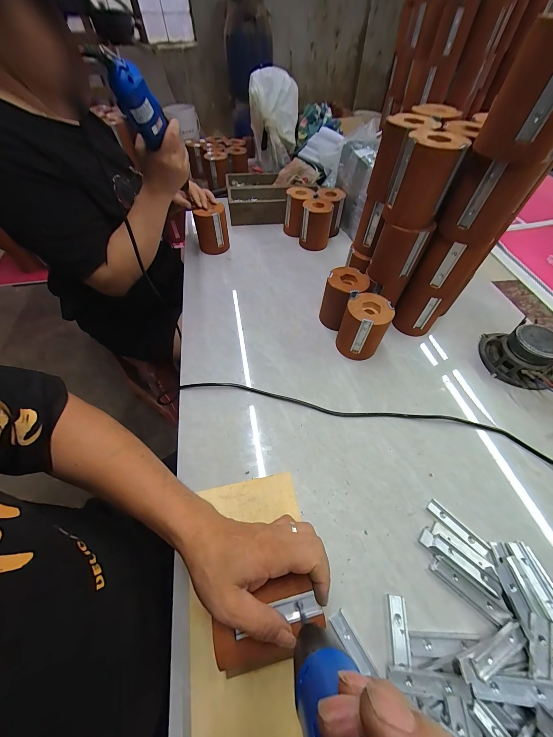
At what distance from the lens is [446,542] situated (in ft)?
1.094

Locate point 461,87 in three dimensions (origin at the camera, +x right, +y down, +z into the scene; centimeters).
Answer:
(55.0, -83.5, 77.5)

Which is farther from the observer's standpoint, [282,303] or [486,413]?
[282,303]

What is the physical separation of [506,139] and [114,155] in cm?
74.0

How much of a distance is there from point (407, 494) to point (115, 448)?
1.253 ft

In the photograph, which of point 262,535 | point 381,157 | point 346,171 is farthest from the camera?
point 346,171

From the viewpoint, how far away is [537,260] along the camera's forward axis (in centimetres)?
71.2

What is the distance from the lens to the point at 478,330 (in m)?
0.549

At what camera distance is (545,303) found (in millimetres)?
621

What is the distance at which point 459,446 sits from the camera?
40.9 cm

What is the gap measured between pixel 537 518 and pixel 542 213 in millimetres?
921

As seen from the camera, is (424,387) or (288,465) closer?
(288,465)

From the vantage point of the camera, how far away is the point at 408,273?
45.8 cm

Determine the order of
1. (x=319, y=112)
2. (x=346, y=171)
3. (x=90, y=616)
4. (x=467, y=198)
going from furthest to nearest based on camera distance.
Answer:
(x=319, y=112) > (x=346, y=171) > (x=467, y=198) > (x=90, y=616)

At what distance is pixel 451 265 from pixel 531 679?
1.636 feet

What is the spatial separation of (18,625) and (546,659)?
532 mm

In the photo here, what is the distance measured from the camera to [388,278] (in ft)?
1.535

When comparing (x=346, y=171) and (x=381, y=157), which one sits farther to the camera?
(x=346, y=171)

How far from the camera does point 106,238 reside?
1.574 feet

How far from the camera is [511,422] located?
441mm

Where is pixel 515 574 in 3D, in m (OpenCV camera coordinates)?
(0.283, 0.245, 0.309)

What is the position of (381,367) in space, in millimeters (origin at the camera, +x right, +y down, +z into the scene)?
(198, -1, 493)

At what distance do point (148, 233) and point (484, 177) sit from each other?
50.6 cm
